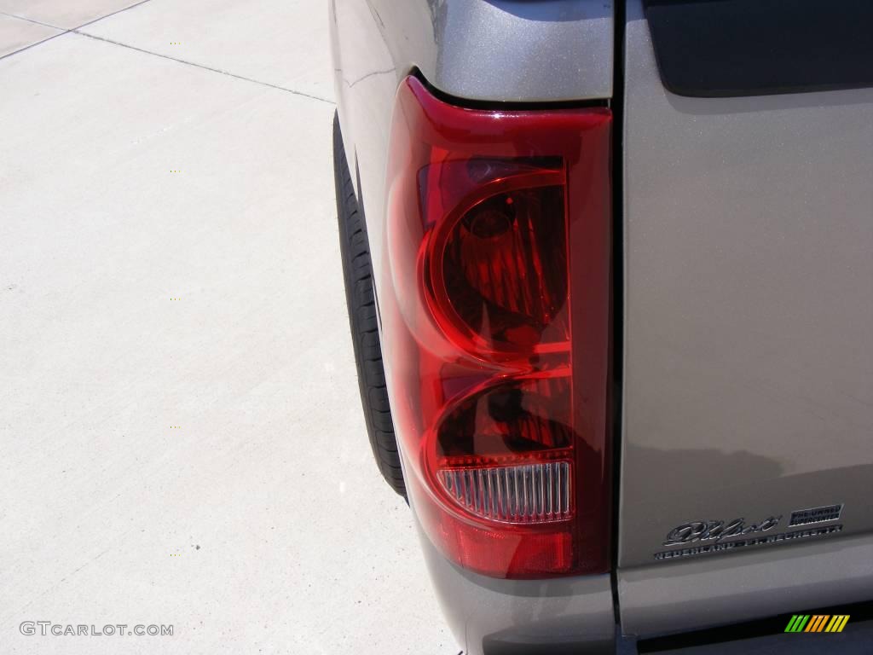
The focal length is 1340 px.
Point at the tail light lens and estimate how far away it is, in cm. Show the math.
Location: (502, 329)
Opposite edges: (484, 113), (519, 577)
Size in the image = √((519 - 484)² + (577 - 113)²) = 465 px
True size ≈ 40.5 cm
Depth = focal length × true size / size in the image = 1340 × 40.5 / 465 = 116.7 cm
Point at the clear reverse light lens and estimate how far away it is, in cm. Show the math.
Location: (512, 491)
Opposite edges: (442, 485), (570, 495)
Size in the image = √((570 - 442)² + (495 - 485)²) = 128 px
True size ≈ 11.7 cm
Depth = focal length × true size / size in the image = 1340 × 11.7 / 128 = 122.5 cm
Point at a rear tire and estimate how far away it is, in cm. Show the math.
Location: (365, 318)
Opposite edges: (333, 116), (399, 494)
Size in the image = √((399 - 333)² + (494 - 116)²) = 384 px
True size ≈ 50.8 cm
Depth = focal length × true size / size in the image = 1340 × 50.8 / 384 = 177.3 cm
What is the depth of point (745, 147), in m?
1.084
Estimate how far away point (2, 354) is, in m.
2.237
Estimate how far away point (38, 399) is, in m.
2.119
